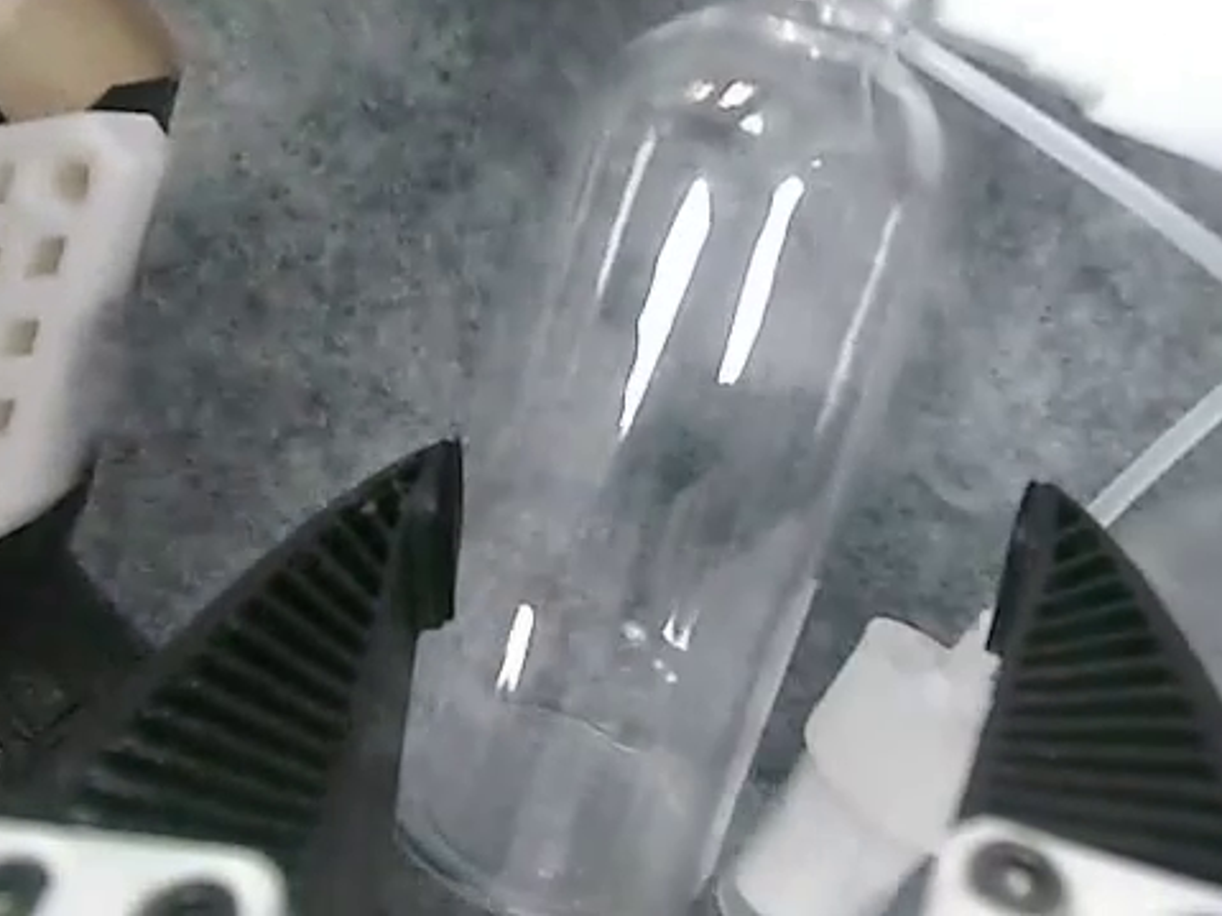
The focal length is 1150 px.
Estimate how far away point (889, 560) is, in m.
0.150
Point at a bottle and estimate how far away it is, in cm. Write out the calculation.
Position in the image: (682, 412)
Edges: (501, 320), (860, 453)
Apparent size = √((860 - 501)² + (453 - 320)²) = 383 px
Real size ≈ 5.0 cm
Distance from the camera = focal length · real size / apparent size = 1150 · 5.0 / 383 = 15.0 cm
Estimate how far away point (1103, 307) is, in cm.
14.3
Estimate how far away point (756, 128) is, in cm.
14.3
